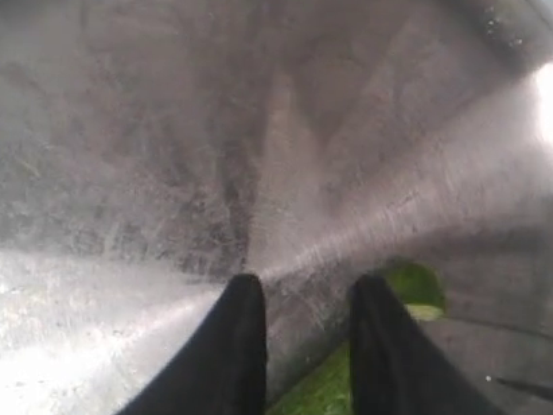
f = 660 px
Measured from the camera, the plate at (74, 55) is 20.3 cm away.
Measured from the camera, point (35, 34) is 20.2 cm away.
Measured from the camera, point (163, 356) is 9.0 cm away.
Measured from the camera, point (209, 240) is 21.0 cm away.
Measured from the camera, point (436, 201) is 21.4 cm away.
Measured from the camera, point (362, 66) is 21.0 cm away.
